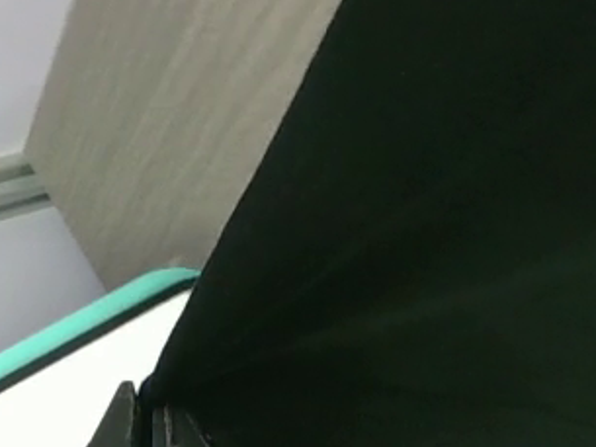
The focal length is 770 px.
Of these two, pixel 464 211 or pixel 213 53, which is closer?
pixel 464 211

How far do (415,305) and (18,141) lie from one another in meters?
0.318

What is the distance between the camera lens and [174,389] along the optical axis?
0.162 metres

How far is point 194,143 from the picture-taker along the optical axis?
0.360 metres

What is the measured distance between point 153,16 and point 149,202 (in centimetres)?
9.3

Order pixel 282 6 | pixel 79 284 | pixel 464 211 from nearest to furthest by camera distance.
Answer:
1. pixel 464 211
2. pixel 282 6
3. pixel 79 284

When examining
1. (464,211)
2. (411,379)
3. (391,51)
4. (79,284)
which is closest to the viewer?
(391,51)

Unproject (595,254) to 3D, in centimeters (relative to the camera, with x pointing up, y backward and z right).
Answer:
(-1.0, -23.9, 8.5)

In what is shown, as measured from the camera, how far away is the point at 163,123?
1.219 feet

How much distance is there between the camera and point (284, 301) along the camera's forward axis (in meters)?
0.209

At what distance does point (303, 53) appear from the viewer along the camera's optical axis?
0.301m

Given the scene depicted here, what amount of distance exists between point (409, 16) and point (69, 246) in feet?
1.078

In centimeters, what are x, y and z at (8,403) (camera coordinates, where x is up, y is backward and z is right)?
(-7.3, -29.7, -11.8)

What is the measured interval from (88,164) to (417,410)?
245 mm

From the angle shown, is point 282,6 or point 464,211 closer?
point 464,211

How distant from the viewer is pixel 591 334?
247mm

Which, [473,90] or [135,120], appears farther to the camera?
[135,120]

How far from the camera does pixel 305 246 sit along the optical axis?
0.692 ft

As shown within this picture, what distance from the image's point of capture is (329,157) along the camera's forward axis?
20.9cm

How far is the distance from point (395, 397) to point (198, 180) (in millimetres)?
151

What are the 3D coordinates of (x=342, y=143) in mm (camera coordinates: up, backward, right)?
(21, -210, 11)

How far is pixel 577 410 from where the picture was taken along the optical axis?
0.257m

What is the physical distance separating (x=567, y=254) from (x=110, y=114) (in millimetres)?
248
